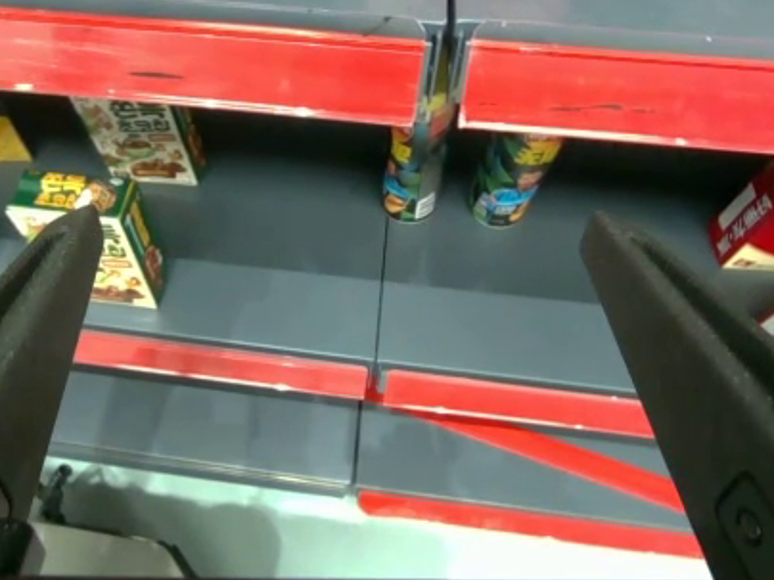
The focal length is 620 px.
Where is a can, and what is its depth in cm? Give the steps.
Position in the image: (520, 156)
Edges: (482, 161), (536, 189)
Size in the image = √((536 - 482)² + (189 - 161)²) = 61 px
True size ≈ 6.1 cm
Distance = focal length · true size / size in the image = 620 · 6.1 / 61 = 62.0 cm
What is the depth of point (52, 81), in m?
0.306
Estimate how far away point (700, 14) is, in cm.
27.8
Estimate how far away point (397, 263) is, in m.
0.652
